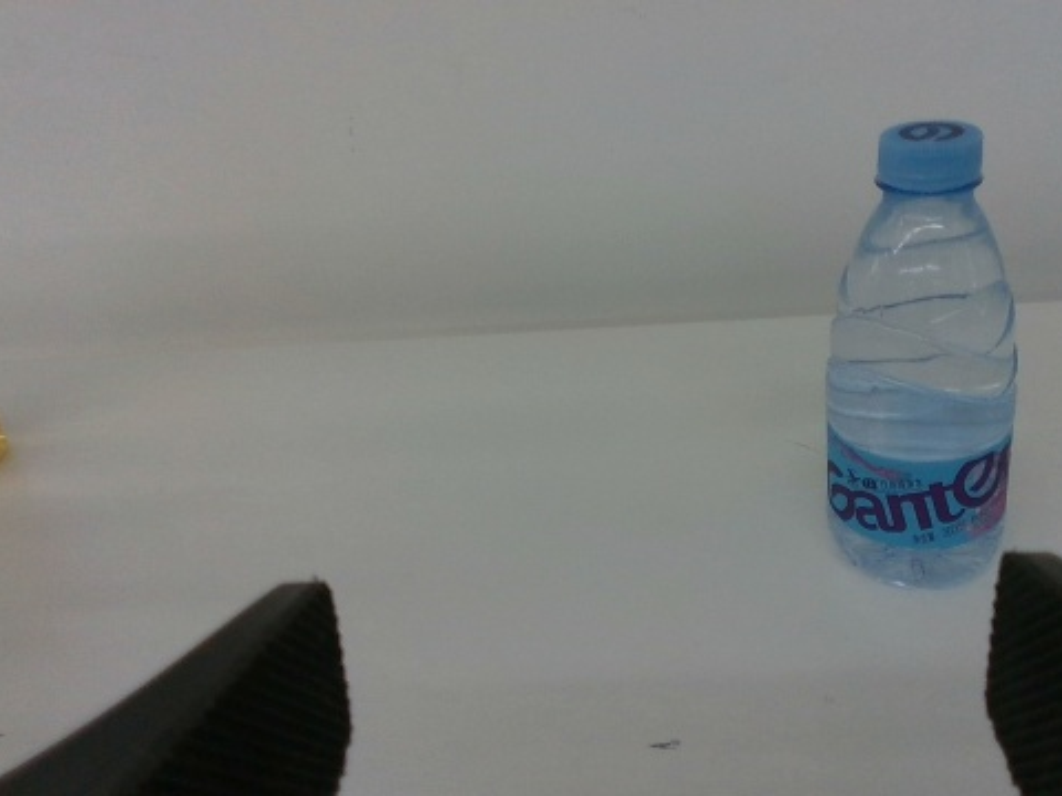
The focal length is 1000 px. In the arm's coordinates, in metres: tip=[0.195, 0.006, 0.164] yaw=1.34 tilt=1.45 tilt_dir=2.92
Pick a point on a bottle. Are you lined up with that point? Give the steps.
Bottle: pixel (921, 374)
Going straight down, the gripper lands: below the picture
Offset right in the picture ≈ 0.084 m
Offset up in the picture ≈ 0.206 m
Picture right, in the arm's axes = (cos(yaw), sin(yaw)) = (cos(1.34), sin(1.34)) = (0.229, 0.973)
Picture up, in the arm's axes = (-sin(yaw), cos(yaw)) = (-0.973, 0.229)
Move = offset right × picture right + offset up × picture up = 0.084 × (0.229, 0.973) + 0.206 × (-0.973, 0.229) = (-0.181, 0.129) m
Goal = tip + move = (0.195, 0.006) + (-0.181, 0.129) = (0.014, 0.135) m
Distance to move = √((-0.181)² + 0.129²) = 0.222 m
Lined up (within 0.02 m)? 0.222 ≥ 0.02, so no
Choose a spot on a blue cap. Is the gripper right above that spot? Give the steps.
Blue cap: pixel (930, 151)
Going straight down, the gripper lands: below the picture
Offset right in the picture ≈ 0.085 m
Offset up in the picture ≈ 0.216 m
Picture right, in the arm's axes = (cos(yaw), sin(yaw)) = (cos(1.34), sin(1.34)) = (0.229, 0.973)
Picture up, in the arm's axes = (-sin(yaw), cos(yaw)) = (-0.973, 0.229)
Move = offset right × picture right + offset up × picture up = 0.085 × (0.229, 0.973) + 0.216 × (-0.973, 0.229) = (-0.191, 0.132) m
Goal = tip + move = (0.195, 0.006) + (-0.191, 0.132) = (0.004, 0.138) m
Distance to move = √((-0.191)² + 0.132²) = 0.232 m
Lined up (within 0.02 m)? 0.232 ≥ 0.02, so no
